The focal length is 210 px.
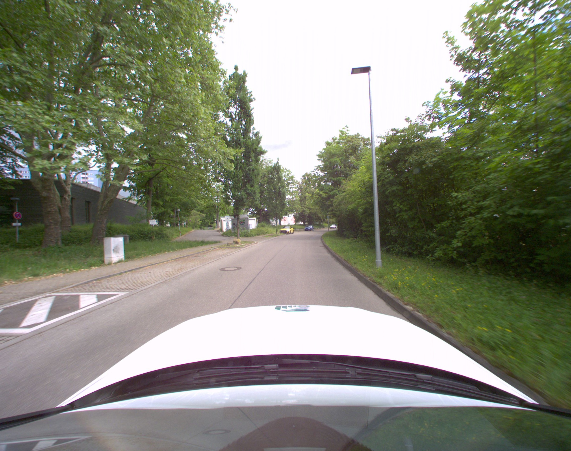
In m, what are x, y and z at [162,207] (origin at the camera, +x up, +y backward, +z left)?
(2.33, -30.25, 17.94)

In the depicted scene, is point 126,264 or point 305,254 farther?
point 305,254

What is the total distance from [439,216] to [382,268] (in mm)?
3693

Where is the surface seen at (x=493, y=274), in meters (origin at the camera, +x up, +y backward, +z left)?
(-1.14, -4.93, -4.71)

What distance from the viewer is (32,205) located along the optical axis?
21.7 meters

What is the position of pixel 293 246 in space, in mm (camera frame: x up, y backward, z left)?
(-1656, -16341, -330)

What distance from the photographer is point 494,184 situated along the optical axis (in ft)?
15.3

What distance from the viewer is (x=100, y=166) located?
7.24 m

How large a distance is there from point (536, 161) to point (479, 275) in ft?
8.62

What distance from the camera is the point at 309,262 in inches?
353

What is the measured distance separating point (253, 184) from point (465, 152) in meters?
14.2

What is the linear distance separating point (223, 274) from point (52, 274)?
5616 mm

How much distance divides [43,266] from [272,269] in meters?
7.88

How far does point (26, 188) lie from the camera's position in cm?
2159

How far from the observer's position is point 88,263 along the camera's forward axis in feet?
28.4

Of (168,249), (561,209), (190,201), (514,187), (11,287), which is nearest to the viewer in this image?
(561,209)

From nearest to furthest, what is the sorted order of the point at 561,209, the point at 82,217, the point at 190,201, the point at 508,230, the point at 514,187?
1. the point at 561,209
2. the point at 514,187
3. the point at 508,230
4. the point at 82,217
5. the point at 190,201

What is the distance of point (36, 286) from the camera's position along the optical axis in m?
5.54

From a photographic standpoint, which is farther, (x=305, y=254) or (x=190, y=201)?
(x=190, y=201)

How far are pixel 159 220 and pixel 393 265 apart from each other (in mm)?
34196

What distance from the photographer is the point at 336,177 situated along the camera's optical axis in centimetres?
2258

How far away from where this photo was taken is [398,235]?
9503mm

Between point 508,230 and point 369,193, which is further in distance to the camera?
point 369,193
